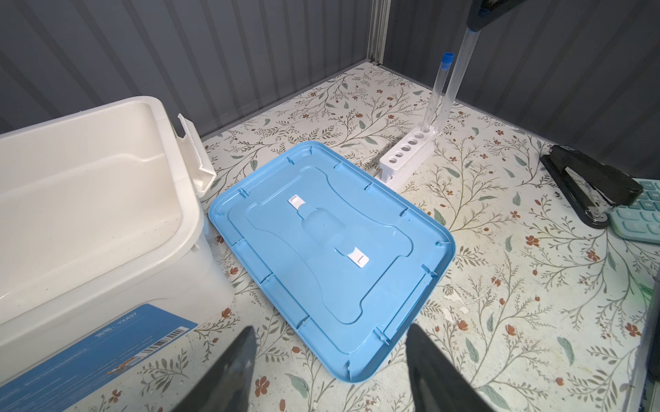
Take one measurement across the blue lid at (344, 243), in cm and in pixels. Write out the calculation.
True span: about 25.0 cm
Edge pixels: (274, 304), (400, 196)
Span in pixels = sqrt((400 - 274)^2 + (304 - 196)^2) = 166 px
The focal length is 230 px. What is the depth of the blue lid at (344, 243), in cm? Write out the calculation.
Distance from the camera = focal length * true span / span in pixels = 230 * 25.0 / 166 = 34.6 cm
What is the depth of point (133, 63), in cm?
39.6
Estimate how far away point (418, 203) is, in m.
0.398
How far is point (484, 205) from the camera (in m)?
0.392
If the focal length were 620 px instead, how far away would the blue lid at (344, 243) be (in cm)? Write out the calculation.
Distance from the camera = focal length * true span / span in pixels = 620 * 25.0 / 166 = 93.4 cm
